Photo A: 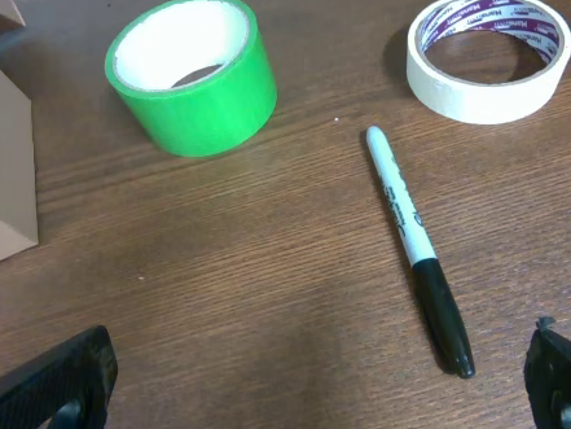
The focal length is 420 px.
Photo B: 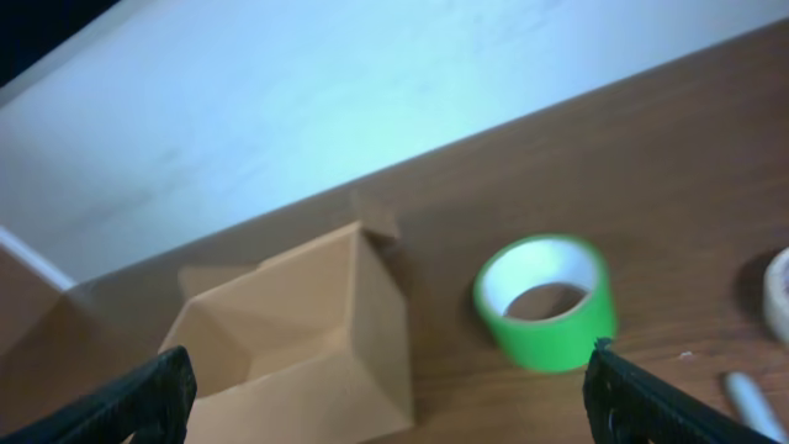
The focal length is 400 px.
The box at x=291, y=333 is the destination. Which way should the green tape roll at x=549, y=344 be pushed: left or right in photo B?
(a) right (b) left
(b) left
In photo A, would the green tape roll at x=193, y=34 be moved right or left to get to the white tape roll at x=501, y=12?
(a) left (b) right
(b) right
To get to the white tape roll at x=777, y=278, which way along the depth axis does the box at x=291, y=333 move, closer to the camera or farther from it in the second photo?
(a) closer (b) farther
(a) closer
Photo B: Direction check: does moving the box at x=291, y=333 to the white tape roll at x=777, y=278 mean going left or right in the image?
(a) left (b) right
(b) right
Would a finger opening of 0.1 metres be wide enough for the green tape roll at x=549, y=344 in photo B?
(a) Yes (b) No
(a) Yes
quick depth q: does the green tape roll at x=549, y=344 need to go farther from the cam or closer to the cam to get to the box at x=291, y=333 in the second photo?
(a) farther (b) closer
(a) farther
